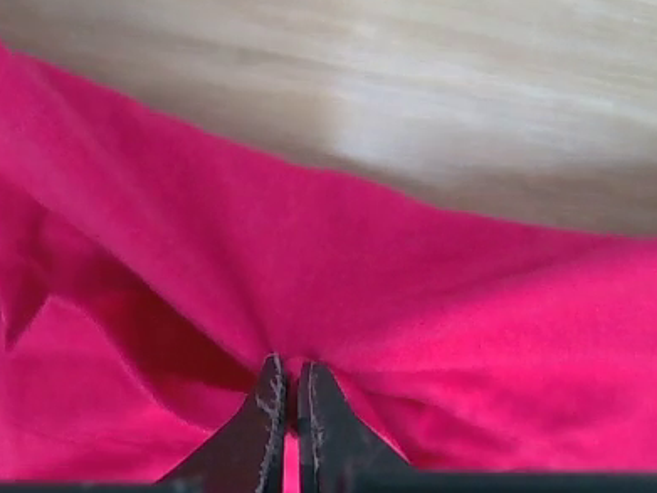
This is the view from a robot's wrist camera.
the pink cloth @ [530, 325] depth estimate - 209 millimeters.
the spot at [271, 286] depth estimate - 204 millimeters.
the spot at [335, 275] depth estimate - 206 millimeters.
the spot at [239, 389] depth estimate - 209 millimeters.
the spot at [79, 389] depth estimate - 207 millimeters.
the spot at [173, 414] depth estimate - 205 millimeters.
